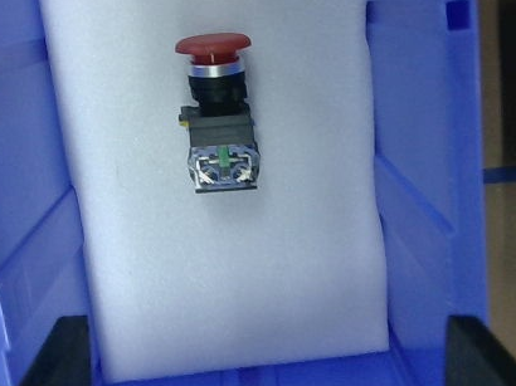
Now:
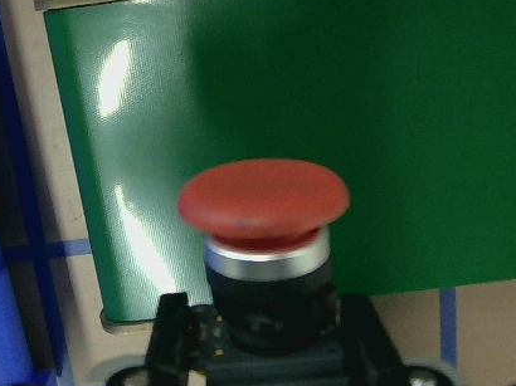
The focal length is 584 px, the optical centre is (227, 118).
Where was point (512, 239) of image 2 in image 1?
out of view
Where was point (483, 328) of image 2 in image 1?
out of view
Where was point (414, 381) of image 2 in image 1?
on the gripper
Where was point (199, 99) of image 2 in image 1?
out of view
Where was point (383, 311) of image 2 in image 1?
out of view
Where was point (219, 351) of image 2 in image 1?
on the gripper
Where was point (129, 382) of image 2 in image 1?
on the gripper
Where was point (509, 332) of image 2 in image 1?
out of view
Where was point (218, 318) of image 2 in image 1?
on the gripper
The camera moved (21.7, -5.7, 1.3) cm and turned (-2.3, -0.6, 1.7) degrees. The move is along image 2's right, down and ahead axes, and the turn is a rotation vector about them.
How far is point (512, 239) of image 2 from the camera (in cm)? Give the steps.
Same point in image 1: out of view, so can't triangulate
Depth: about 26.8 cm
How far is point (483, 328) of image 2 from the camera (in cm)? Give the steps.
Same point in image 1: out of view, so can't triangulate
Depth: about 35.8 cm
